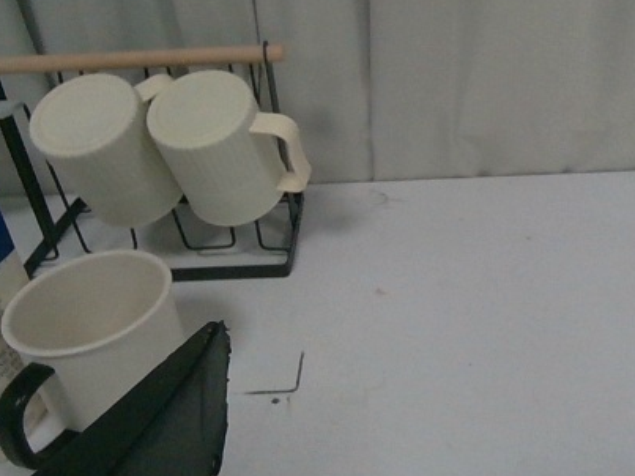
Prompt: How far should I advance the hand so its fingertips are level with the cup located at 87,125? No need to be exact.
Response: About 311mm.

Prompt: I need to center on the cup located at 87,125. Shift left or right?
Response: Left, as far as I can tell.

